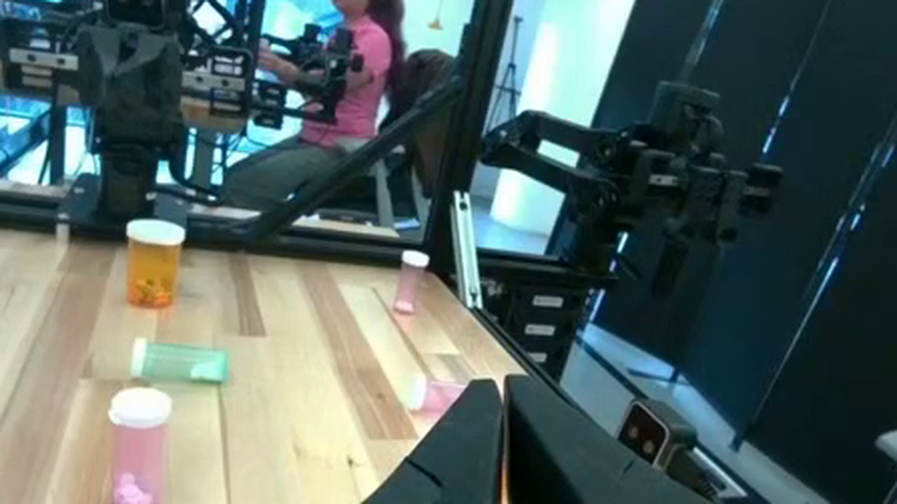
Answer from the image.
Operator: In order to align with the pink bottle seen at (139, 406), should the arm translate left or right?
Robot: Left
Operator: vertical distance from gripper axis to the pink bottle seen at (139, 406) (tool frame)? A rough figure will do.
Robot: 10 cm down
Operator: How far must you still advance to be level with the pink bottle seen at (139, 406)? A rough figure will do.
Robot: 18 cm
